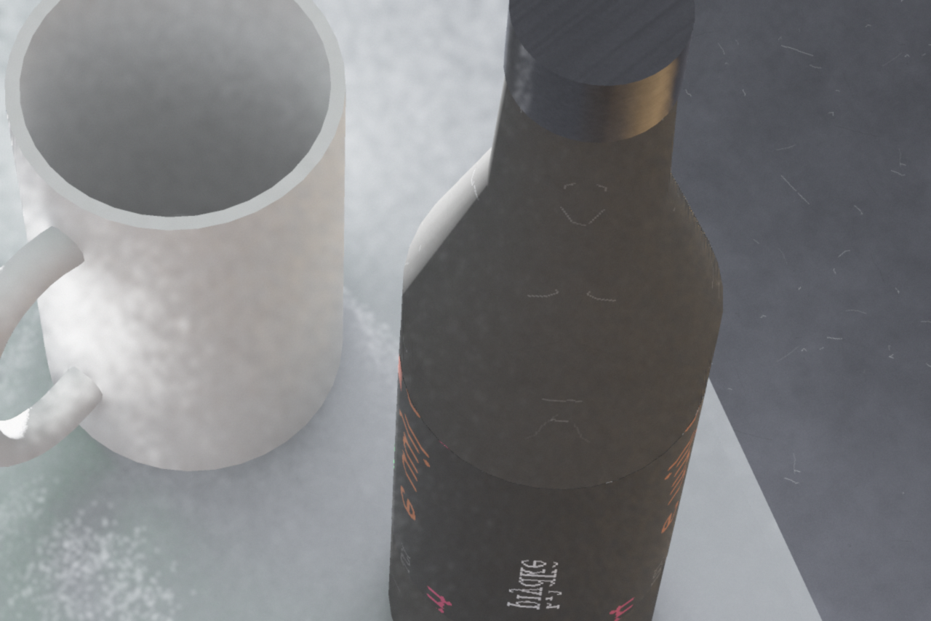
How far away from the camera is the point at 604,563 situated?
624mm

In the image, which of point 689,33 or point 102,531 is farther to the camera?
point 102,531

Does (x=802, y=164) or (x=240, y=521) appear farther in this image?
(x=802, y=164)

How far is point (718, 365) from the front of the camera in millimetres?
2050

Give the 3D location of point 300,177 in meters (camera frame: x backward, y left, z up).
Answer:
(-0.627, 0.033, 0.027)

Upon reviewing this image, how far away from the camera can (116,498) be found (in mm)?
711

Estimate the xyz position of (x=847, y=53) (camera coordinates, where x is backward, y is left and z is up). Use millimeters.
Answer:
(-2173, -265, 179)

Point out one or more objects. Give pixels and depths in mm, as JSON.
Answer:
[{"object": "bottle", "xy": [556, 335], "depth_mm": 553}]

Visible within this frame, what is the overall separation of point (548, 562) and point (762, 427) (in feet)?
4.67

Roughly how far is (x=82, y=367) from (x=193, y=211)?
6.8 cm

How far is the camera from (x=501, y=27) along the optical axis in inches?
30.60

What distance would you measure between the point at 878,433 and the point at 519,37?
155.9 cm

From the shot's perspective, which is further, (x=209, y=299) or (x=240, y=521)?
(x=240, y=521)

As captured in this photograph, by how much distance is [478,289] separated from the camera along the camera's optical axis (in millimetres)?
555

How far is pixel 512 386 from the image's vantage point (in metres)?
0.56

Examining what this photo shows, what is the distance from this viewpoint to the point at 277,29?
0.66 m

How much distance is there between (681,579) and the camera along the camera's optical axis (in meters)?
0.71

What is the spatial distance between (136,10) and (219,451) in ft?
0.35
